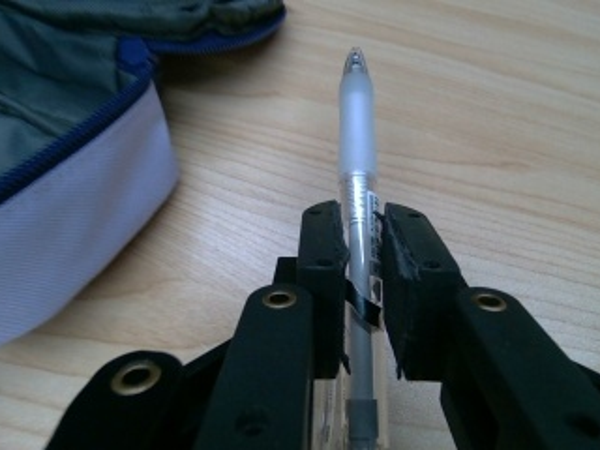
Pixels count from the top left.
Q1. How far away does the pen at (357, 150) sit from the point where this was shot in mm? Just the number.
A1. 126

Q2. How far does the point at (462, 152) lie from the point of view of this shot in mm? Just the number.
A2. 168

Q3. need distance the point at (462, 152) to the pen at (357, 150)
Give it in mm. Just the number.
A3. 66

